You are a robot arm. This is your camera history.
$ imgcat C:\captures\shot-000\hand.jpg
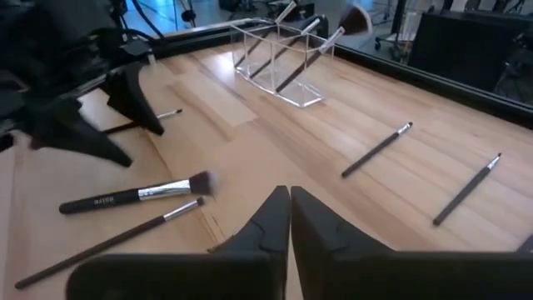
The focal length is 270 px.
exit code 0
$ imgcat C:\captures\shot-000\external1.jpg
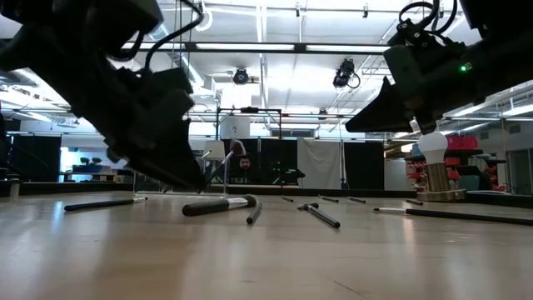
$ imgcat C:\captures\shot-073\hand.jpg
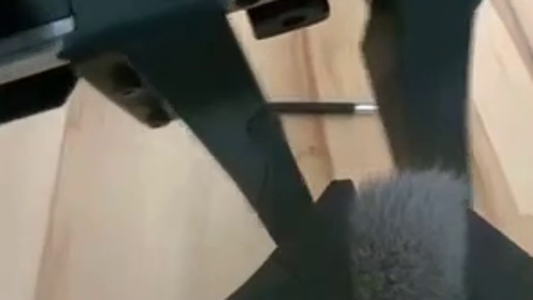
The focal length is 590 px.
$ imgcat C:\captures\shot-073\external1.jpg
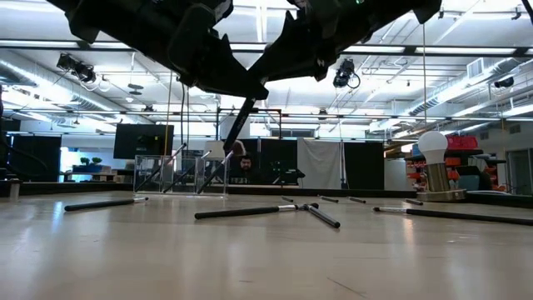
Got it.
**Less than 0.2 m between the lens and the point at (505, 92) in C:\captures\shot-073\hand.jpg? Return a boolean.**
false

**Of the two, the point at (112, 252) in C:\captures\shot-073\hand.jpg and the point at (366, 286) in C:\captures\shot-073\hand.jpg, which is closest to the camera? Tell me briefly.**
the point at (366, 286) in C:\captures\shot-073\hand.jpg

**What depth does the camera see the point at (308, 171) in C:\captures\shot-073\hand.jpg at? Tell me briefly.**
Estimated at 0.305 m.

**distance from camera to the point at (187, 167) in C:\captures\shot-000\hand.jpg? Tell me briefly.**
It's about 0.285 m away.

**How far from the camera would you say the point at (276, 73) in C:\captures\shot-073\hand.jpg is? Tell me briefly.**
Roughly 0.346 m from the viewpoint.

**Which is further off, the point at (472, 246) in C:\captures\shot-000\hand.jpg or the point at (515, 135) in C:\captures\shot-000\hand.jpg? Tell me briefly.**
The point at (515, 135) in C:\captures\shot-000\hand.jpg.

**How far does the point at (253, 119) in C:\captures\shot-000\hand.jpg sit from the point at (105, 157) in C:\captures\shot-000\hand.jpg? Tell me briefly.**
Approximately 0.179 m.

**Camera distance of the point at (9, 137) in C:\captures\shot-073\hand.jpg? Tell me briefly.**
0.313 m.

